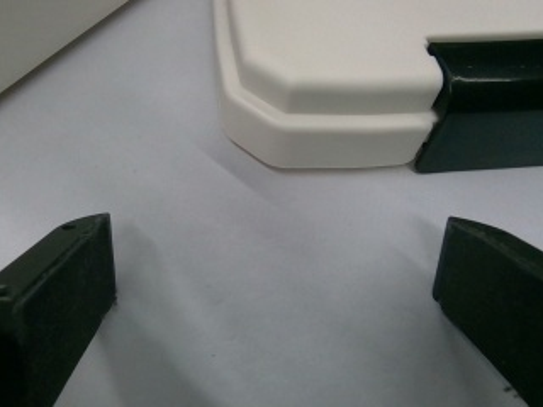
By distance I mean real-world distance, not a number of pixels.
point-to-point distance the point at <60, 302>–the point at <229, 73> ... 0.076 metres
the point at <229, 73> depth value ... 0.106 metres
Distance (the point at <267, 272>, the point at <509, 338>) ... 0.054 metres
camera-to-point at <102, 153> distance ... 0.115 metres
